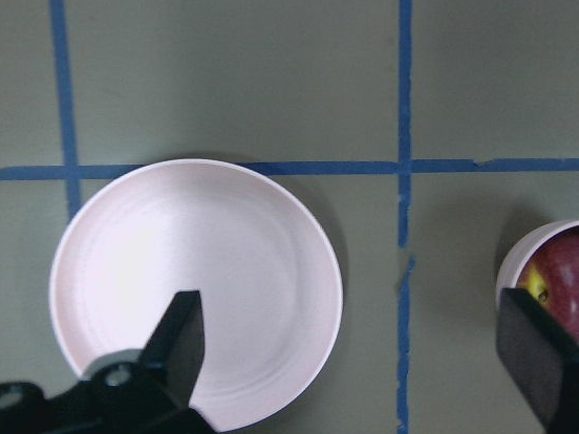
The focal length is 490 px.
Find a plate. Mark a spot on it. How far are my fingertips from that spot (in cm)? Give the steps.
Where the fingertips would meet: pixel (349, 304), depth ≈ 15.9 cm
Plate: pixel (213, 228), depth ≈ 32.7 cm
Ahead = object depth − fingertip depth = 32.7 − 15.9 = 16.8 cm
Right of the fingertips ≈ -7.8 cm
Down from the fingertips ≈ -1.0 cm
Total distance = √(ahead² + right² + down²) = √(16.8² + (-7.8)² + (-1.0)²) = 18.5 cm
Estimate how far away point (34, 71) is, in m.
0.309
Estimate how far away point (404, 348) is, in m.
0.357
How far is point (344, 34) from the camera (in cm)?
32.8
